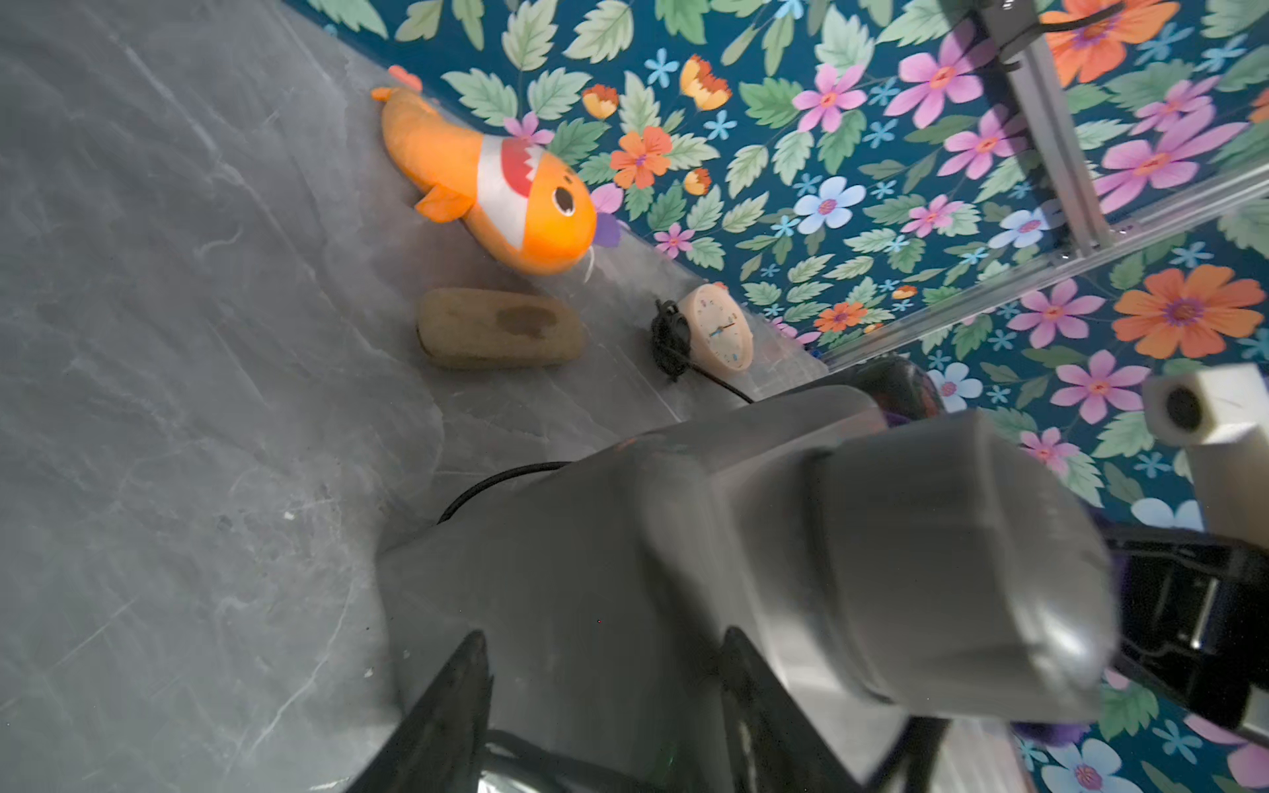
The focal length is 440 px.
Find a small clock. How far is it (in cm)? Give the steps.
Location: (716, 318)
Opposite edges: (708, 284), (727, 373)
Size in the image = √((727 − 708)² + (373 − 284)²) = 91 px
Real size ≈ 12.4 cm
Depth = focal length × real size ÷ size in the image = 440 × 12.4 ÷ 91 = 60.0 cm
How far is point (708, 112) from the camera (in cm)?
50.2
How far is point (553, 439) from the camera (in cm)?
41.8
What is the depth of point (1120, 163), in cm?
54.6
